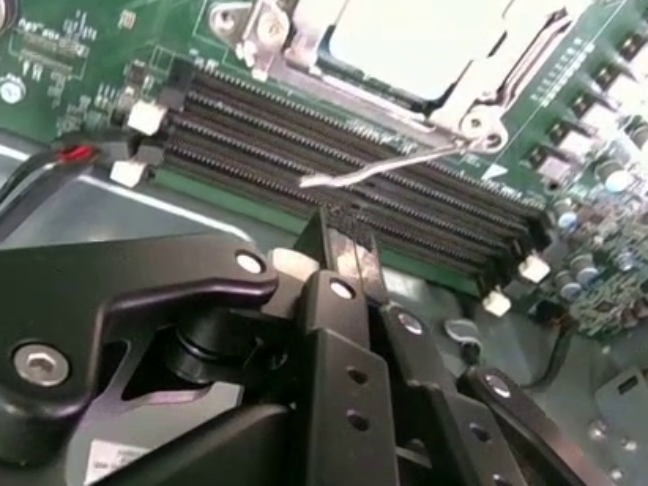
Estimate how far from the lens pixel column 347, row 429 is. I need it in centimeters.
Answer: 8.0 cm
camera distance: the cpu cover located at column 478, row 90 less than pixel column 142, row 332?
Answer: no
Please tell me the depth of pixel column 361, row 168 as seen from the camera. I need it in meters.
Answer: 0.214 m
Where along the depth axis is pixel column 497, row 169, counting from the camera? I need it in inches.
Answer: 8.7 in
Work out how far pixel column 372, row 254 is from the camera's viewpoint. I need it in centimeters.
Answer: 15.1 cm
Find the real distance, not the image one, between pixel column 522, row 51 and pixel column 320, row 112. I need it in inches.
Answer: 2.4 in
